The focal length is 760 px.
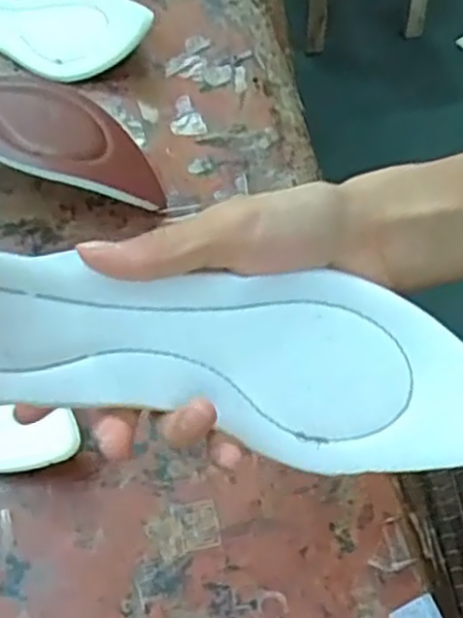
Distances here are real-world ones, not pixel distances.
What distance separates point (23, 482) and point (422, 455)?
227 millimetres

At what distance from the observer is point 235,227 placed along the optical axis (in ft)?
0.913

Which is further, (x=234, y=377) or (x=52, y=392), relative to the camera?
(x=234, y=377)

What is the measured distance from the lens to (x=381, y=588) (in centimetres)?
37.4

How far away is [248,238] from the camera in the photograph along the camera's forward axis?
27.9cm

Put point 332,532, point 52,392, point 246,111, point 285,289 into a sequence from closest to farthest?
point 52,392 < point 285,289 < point 332,532 < point 246,111

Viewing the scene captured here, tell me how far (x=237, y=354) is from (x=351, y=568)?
0.153 meters

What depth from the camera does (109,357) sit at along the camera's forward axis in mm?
284

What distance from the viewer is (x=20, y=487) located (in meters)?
0.415

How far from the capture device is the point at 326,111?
156.2cm

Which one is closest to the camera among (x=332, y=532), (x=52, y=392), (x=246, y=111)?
(x=52, y=392)

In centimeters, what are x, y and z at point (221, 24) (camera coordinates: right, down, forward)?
(-0.7, -22.1, 60.8)

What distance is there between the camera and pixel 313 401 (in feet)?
1.001

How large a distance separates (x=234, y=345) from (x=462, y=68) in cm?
151.9

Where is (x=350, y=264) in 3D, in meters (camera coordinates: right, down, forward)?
(0.047, -0.017, 0.300)

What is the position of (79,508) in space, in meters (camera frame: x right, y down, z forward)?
(-0.083, 0.110, 0.408)

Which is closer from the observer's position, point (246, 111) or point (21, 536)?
point (21, 536)

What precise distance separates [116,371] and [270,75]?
36.3 centimetres

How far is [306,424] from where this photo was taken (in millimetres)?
307

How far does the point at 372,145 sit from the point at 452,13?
12.39 inches

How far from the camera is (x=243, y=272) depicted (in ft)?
0.939

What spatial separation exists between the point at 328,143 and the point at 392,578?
130.7cm

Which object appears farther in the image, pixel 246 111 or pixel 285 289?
pixel 246 111
